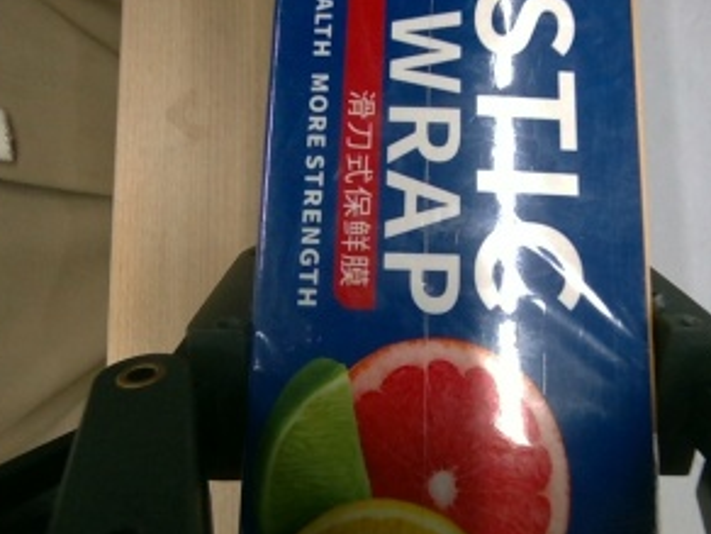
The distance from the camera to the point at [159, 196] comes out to 0.192 m.
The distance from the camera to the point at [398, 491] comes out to 0.063 m.
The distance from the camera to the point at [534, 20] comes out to 0.064 m.
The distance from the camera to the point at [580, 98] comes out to 0.063 m.
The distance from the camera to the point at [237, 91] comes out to 0.194 m.
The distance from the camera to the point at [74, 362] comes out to 0.193 m.
